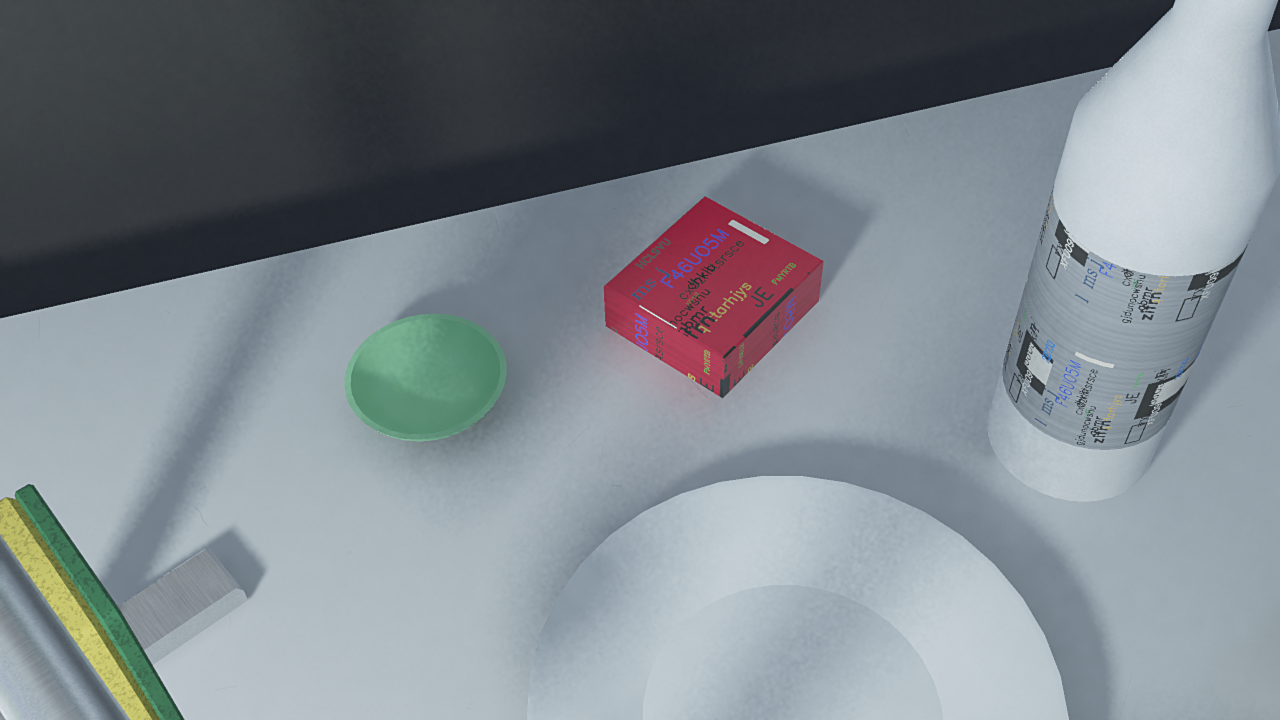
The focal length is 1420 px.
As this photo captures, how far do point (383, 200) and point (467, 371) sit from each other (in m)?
0.23

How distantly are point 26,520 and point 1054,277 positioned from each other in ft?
1.26

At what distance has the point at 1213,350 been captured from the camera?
0.70m

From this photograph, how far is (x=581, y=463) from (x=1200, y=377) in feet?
1.00

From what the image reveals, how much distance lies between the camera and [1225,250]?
1.727 feet

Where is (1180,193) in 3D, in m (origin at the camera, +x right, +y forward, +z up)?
(0.191, 0.502, 0.059)

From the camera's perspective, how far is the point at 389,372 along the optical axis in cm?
69.5

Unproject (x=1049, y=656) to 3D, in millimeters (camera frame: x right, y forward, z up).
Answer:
(165, 574, -120)

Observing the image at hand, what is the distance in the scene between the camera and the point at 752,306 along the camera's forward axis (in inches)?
26.92

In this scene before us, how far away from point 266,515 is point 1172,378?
400 mm

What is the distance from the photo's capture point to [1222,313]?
28.26 inches

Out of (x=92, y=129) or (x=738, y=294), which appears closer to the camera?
(x=738, y=294)

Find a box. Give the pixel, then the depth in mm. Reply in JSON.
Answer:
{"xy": [713, 295], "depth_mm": 689}

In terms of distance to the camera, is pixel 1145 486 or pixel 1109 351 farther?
pixel 1145 486

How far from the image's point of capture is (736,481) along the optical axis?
0.63 m

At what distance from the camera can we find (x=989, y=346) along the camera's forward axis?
0.71 meters

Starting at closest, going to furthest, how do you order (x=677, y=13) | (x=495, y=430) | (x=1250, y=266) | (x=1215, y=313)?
(x=1215, y=313)
(x=495, y=430)
(x=1250, y=266)
(x=677, y=13)

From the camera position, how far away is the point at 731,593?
0.61m
